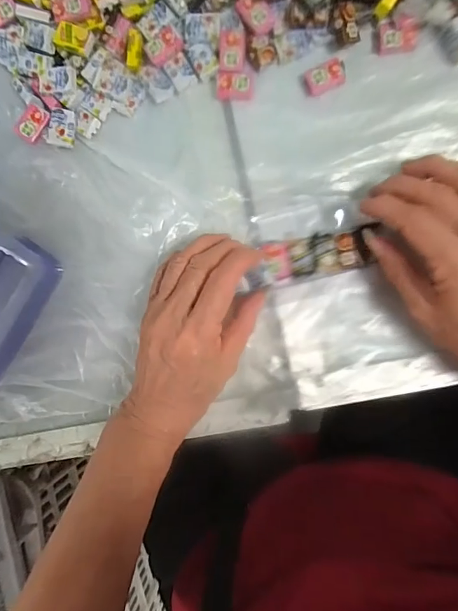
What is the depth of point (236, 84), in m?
0.31
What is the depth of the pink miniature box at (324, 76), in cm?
30.7
